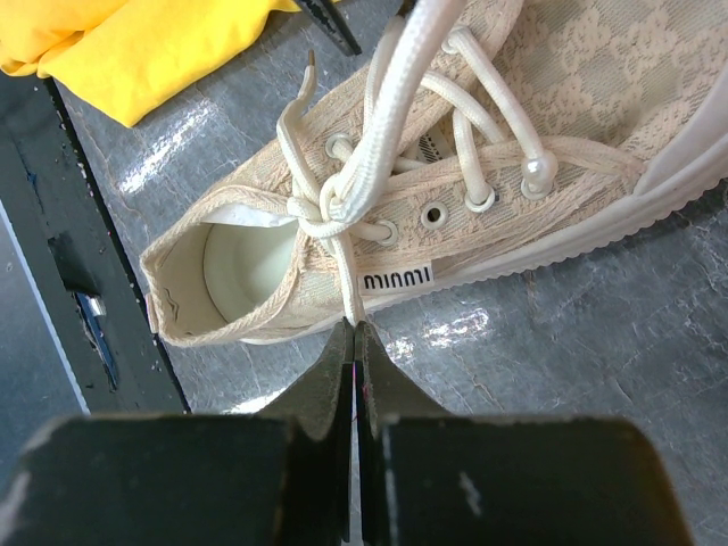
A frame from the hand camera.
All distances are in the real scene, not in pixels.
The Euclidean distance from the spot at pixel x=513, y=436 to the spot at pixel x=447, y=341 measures 177 mm.
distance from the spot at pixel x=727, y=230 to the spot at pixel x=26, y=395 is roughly 533 mm
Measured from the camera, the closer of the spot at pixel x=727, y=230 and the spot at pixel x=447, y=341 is the spot at pixel x=727, y=230.
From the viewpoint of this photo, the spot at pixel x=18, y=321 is 401 mm away.
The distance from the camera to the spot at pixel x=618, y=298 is 170 mm.
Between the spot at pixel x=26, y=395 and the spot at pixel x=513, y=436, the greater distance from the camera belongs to the spot at pixel x=26, y=395.
